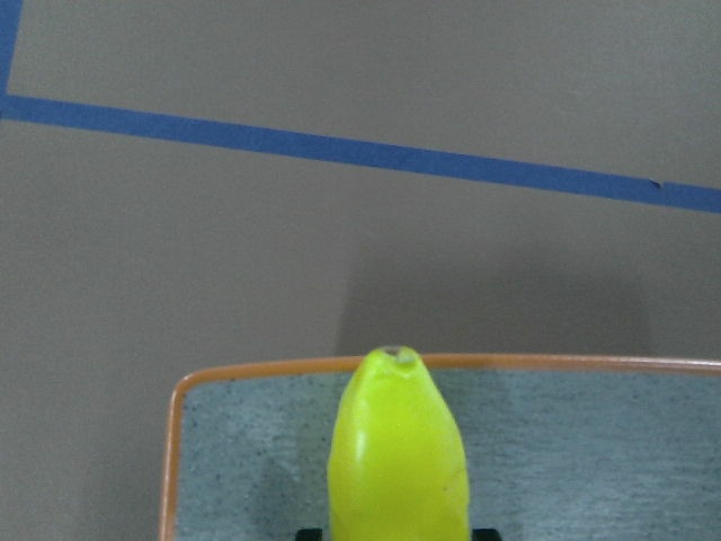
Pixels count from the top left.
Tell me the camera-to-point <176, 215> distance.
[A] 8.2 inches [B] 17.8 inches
A
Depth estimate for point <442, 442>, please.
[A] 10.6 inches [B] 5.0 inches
B
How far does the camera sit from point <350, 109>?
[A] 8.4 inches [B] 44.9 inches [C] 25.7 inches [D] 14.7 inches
A
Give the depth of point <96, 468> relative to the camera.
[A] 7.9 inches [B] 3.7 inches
A
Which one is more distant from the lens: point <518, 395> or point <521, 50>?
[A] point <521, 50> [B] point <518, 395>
A
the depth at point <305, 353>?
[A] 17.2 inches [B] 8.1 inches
B
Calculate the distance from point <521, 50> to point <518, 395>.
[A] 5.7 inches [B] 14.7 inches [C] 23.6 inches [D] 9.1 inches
A
